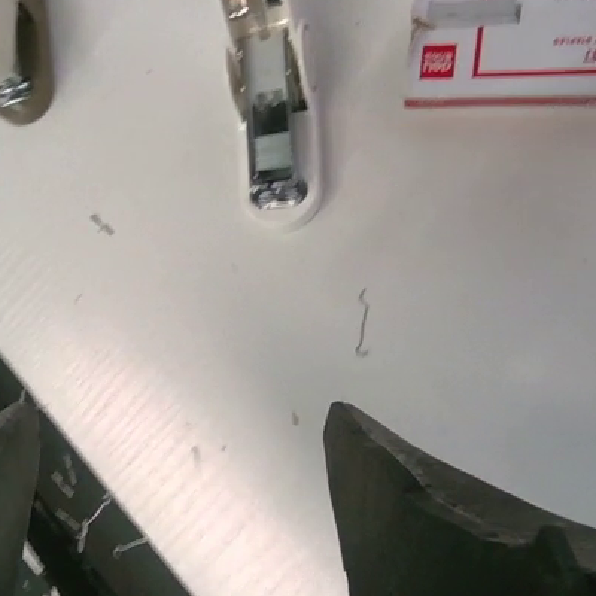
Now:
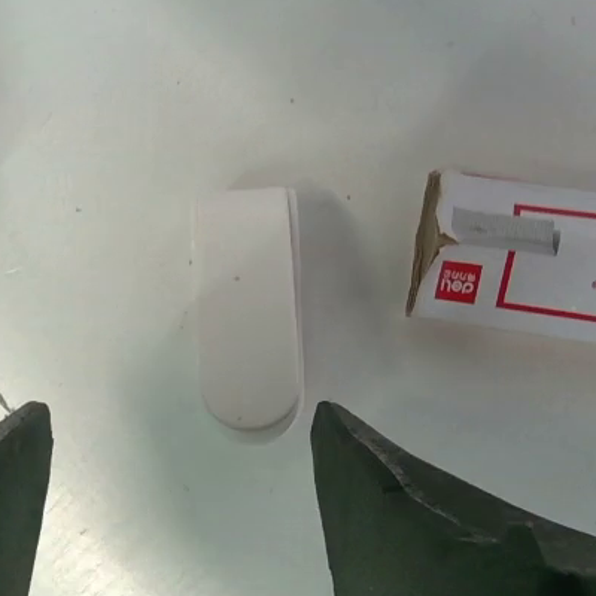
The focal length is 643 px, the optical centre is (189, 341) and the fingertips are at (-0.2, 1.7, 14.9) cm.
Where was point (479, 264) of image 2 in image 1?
[453, 43]
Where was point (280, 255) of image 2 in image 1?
[294, 64]
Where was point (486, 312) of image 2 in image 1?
[464, 84]
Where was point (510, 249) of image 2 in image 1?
[479, 26]
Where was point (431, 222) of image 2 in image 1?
[414, 19]
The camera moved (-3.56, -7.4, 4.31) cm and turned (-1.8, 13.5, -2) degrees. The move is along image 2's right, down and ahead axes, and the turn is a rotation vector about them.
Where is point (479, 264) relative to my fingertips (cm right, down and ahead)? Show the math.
Match in image 1: (453, 43)
Lens distortion: small
With the camera's turn undone = (453, 43) rotated by (1.8, -13.5, 2) degrees = (301, 45)
Parallax in y = 45 - 264 = -219 px
Pixels from centre = 45 - 341 = -296 px
Depth = (focal length · move down - pixels from centre · move ahead) / parallax = (643 · (-7.4) - (-296) · 4.31) / (-219) = (-4758.2 - (-1275.76)) / (-219) = -3482.44 / (-219) = 15.9 cm
Right of the camera = (x - centre x) · depth / focal length = (479 - 189) · 15.9 / 643 = 7.2 cm
Down from the camera = (y - centre y) · depth / focal length = (264 - 341) · 15.9 / 643 = -1.9 cm
Offset = (right, down, depth) - fingertips = (7.2, -1.9, 15.9) - (-0.2, 1.7, 14.9) = (7.4, -3.6, 1.0) cm
Between the fingers? no
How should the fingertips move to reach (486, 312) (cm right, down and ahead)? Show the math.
Match in image 1: (464, 84)
Lens distortion: small
With the camera's turn undone = (464, 84) rotated by (1.8, -13.5, 2) degrees = (309, 86)
Parallax in y = 86 - 312 = -226 px
Pixels from centre = 86 - 341 = -255 px
Depth = (focal length · move down - pixels from centre · move ahead) / parallax = (643 · (-7.4) - (-255) · 4.31) / (-226) = (-4758.2 - (-1099.05)) / (-226) = -3659.15 / (-226) = 16.2 cm
Right of the camera = (x - centre x) · depth / focal length = (486 - 189) · 16.2 / 643 = 7.5 cm
Down from the camera = (y - centre y) · depth / focal length = (312 - 341) · 16.2 / 643 = -0.7 cm
Offset = (right, down, depth) - fingertips = (7.5, -0.7, 16.2) - (-0.2, 1.7, 14.9) = (7.7, -2.4, 1.3) cm
Between the fingers? no
